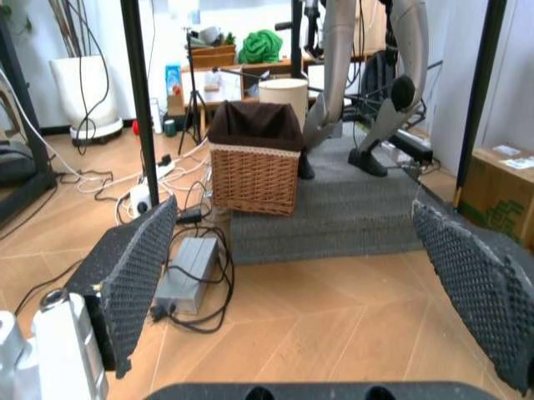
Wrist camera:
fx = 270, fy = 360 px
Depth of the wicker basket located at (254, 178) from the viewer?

Its depth is about 92.5cm.

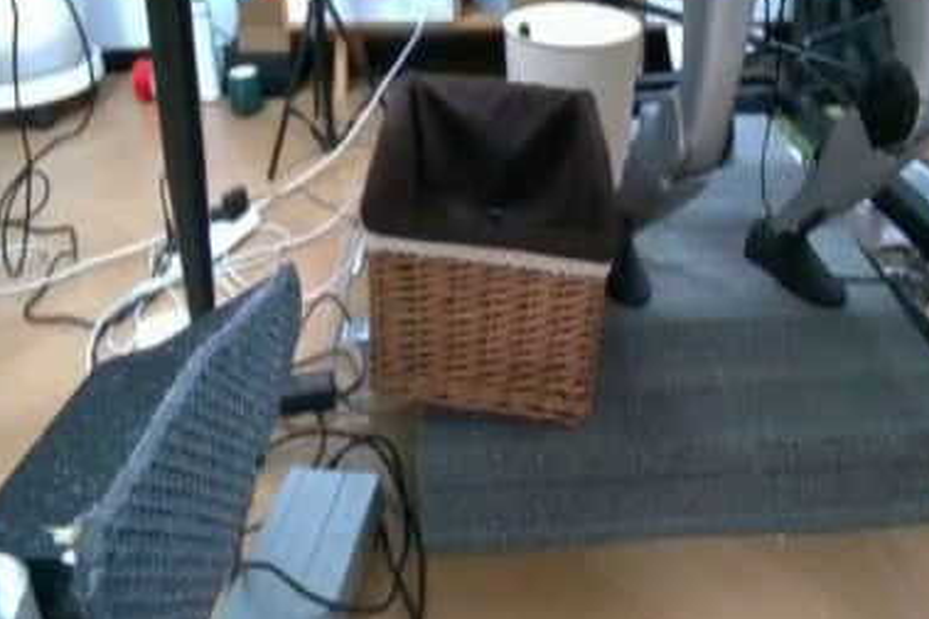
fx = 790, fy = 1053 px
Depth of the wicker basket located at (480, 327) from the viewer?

Its depth is about 100.7cm.

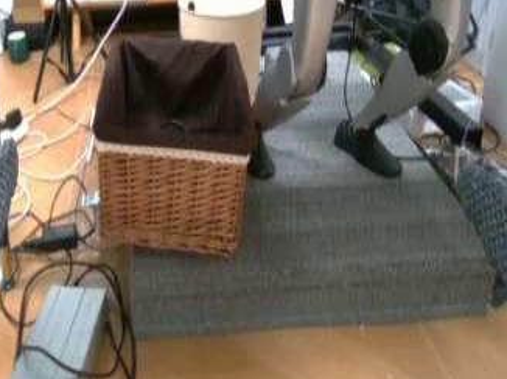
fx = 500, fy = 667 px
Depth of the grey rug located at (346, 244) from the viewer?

Its depth is about 107.7cm.

